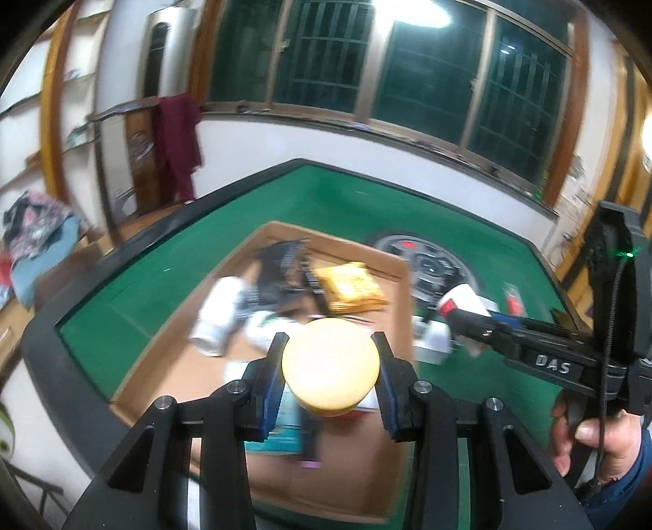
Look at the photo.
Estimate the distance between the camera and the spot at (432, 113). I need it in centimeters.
112.7

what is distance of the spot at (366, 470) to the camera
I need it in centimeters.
14.7

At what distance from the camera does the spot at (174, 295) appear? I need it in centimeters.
25.2

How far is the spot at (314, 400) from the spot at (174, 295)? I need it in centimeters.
24.2

